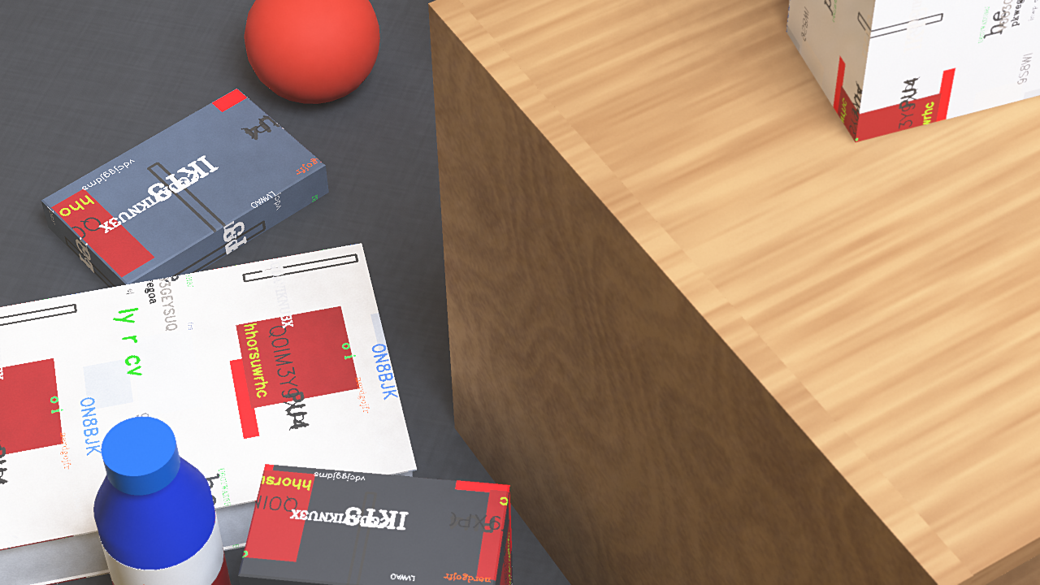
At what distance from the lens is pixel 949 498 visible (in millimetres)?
673

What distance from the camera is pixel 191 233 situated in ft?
3.565

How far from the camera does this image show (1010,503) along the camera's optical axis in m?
0.671

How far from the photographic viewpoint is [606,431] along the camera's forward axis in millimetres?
850

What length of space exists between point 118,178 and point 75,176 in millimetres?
43

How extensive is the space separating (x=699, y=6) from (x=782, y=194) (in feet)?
0.337

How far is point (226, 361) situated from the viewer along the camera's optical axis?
1.016m

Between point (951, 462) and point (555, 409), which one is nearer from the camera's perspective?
point (951, 462)

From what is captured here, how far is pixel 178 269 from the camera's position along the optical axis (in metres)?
1.085

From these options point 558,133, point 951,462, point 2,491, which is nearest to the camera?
point 951,462

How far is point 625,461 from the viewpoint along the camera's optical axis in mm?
845

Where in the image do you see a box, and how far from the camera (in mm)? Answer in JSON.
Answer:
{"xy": [186, 194], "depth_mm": 1104}

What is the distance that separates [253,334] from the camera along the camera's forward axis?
102.7cm

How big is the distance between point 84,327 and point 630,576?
305 mm

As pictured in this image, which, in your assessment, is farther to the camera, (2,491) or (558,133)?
(2,491)

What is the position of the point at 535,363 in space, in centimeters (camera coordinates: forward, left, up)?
(89.0, -0.7, -2.9)

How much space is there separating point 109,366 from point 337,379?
0.109 meters

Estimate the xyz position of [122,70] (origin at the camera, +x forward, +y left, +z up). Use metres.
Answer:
(1.198, 0.221, 0.124)
